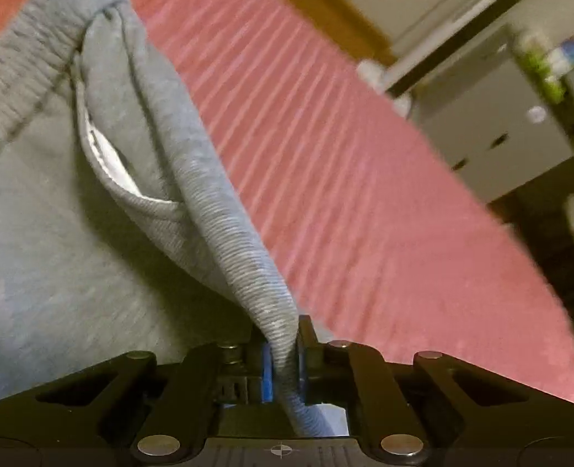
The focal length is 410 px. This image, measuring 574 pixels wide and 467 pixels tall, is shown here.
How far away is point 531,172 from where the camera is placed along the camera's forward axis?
1.220 m

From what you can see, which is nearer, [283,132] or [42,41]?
[42,41]

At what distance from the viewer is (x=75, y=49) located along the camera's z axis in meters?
0.191

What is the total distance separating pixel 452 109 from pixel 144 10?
120.4 cm

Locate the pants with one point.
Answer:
(180, 169)

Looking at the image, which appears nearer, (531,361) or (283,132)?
(283,132)

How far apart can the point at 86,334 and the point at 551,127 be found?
1.378 meters

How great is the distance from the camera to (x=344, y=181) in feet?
1.003

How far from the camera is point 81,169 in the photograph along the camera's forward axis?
0.185 m

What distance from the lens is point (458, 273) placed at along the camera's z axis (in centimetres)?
35.4

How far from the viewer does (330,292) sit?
10.20 inches

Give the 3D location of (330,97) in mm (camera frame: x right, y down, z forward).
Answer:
(37, -114, 334)

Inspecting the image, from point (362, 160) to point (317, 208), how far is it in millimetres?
76

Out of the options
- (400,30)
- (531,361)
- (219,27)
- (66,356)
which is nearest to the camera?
(66,356)

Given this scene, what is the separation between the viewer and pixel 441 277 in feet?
1.097

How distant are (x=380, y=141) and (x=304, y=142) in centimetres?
9.2

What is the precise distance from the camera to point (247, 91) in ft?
0.926

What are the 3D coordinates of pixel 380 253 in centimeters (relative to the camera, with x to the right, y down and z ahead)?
(6.8, 1.4, 29.8)
